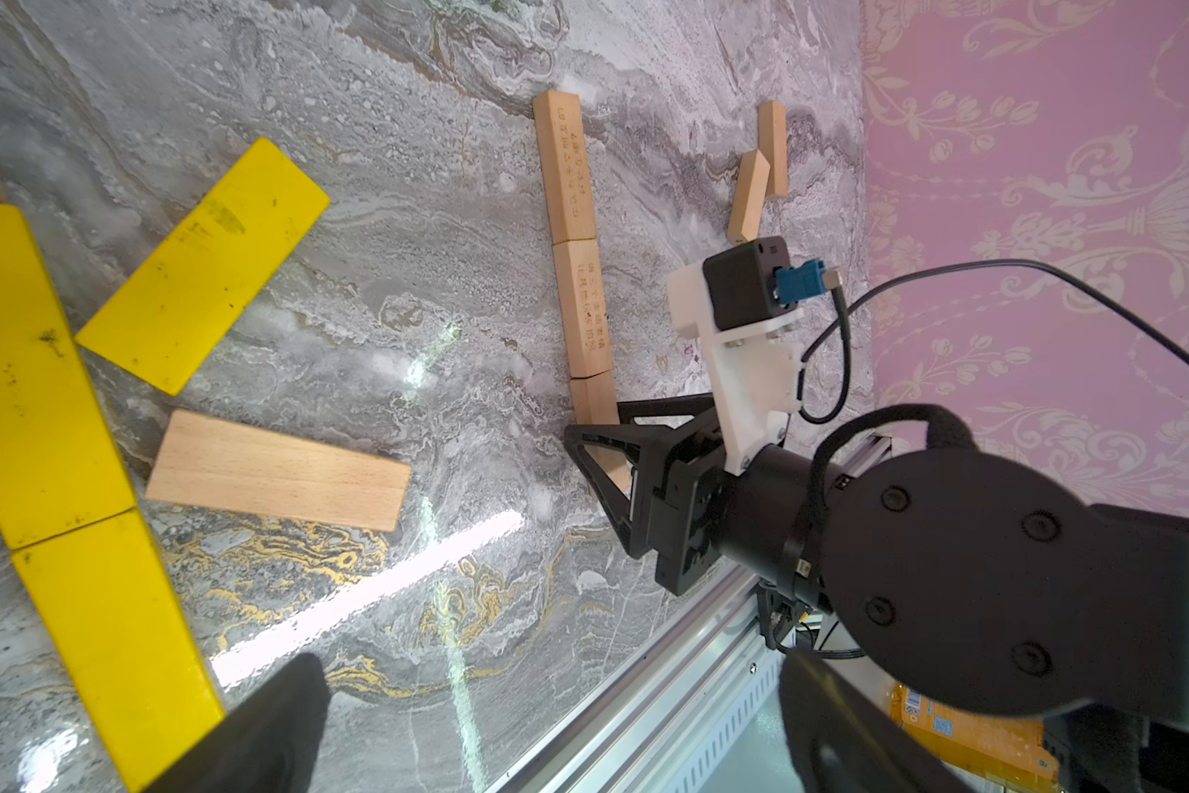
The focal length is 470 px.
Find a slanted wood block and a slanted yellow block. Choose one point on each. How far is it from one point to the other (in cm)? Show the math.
Slanted wood block: pixel (575, 254), depth ≈ 27.3 cm
Slanted yellow block: pixel (171, 312), depth ≈ 15.8 cm
Difference across the image ≈ 15.1 cm
Depth difference = 27.3 - 15.8 = 11.5 cm
Distance = √(difference across the image² + depth difference²) = √(15.1² + 11.5²) = 19.0 cm
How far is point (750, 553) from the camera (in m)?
0.211
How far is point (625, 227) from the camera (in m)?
0.320
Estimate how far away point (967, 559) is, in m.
0.111
